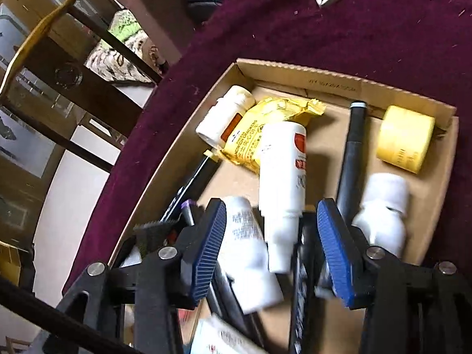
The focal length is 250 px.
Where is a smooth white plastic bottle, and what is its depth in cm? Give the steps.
Pixel: (281, 203)
Edge pixels: (259, 197), (304, 197)
Apparent size = 304 - 259 = 45 px
Real size ~ 3.0 cm
Depth = focal length * real size / apparent size = 250 * 3.0 / 45 = 16.7 cm
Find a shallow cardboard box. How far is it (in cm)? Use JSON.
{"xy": [338, 337], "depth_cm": 12.6}
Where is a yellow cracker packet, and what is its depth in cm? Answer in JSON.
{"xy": [241, 149], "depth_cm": 19.1}
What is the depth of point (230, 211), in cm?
16.3
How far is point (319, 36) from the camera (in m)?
0.26
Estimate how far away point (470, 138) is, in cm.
15.2
